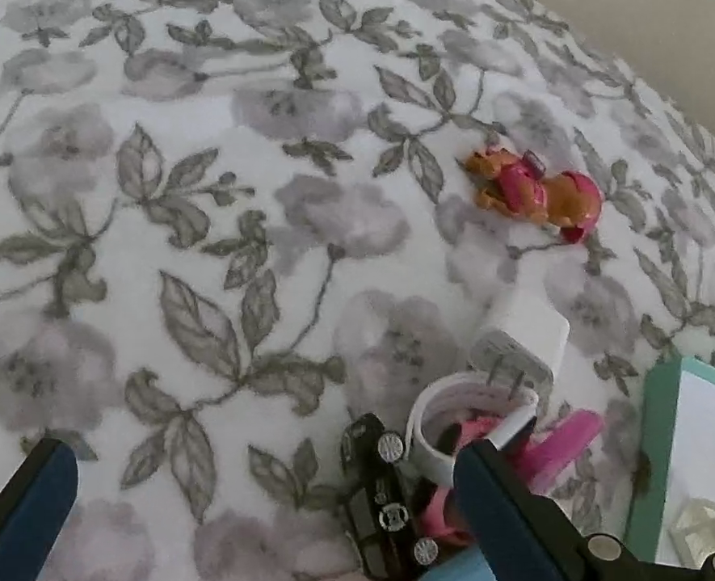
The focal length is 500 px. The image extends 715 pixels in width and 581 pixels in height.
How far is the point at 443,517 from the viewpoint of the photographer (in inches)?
7.55

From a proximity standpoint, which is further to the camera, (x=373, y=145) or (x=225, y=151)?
(x=373, y=145)

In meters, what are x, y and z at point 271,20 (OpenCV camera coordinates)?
(-0.052, -0.186, 0.303)

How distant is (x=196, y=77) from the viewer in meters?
0.268

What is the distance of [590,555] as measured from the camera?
7.2 cm

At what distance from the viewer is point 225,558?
178 mm

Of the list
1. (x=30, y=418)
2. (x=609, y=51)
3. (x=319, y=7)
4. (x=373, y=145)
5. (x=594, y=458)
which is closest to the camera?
(x=30, y=418)

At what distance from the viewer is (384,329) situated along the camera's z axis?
0.770 feet

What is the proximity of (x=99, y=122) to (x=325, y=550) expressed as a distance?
0.249m

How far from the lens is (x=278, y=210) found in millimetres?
245

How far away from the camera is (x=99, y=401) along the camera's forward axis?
0.188 meters

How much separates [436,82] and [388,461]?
246 millimetres

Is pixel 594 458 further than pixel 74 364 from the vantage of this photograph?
Yes

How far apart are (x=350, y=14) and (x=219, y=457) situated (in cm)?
30.7

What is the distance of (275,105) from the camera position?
27.1 cm

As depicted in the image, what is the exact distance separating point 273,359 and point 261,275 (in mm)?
40

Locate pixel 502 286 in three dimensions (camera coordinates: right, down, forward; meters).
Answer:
(0.079, -0.003, 0.262)

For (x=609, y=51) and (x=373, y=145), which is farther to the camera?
(x=609, y=51)

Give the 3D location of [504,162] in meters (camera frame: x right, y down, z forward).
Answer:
(0.086, -0.072, 0.269)

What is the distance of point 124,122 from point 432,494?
9.68 inches

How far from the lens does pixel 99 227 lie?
217 mm

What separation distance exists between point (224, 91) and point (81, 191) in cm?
10.3

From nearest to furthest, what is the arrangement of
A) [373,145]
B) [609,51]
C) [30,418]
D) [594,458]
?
[30,418] < [594,458] < [373,145] < [609,51]
